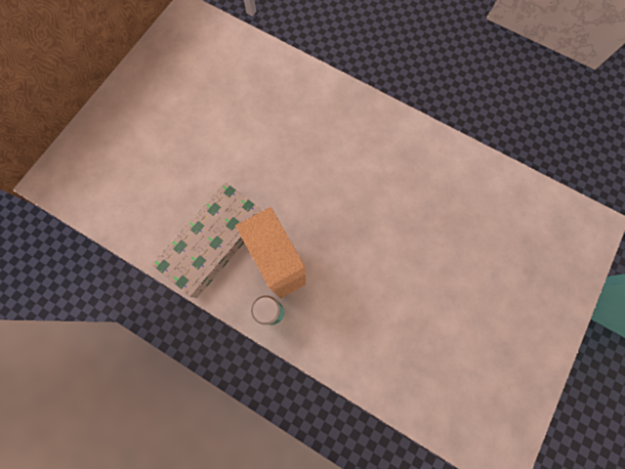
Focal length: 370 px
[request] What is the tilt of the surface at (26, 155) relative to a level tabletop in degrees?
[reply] 90°
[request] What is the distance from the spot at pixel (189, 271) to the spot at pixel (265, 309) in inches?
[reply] 8.1 inches
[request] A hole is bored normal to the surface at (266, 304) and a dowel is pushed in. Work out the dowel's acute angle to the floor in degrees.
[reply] 90°
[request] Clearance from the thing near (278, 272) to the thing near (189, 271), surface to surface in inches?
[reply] 1.6 inches
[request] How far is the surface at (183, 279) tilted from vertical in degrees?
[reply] 90°
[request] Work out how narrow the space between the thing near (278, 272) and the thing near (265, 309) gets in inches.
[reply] 0.3 inches
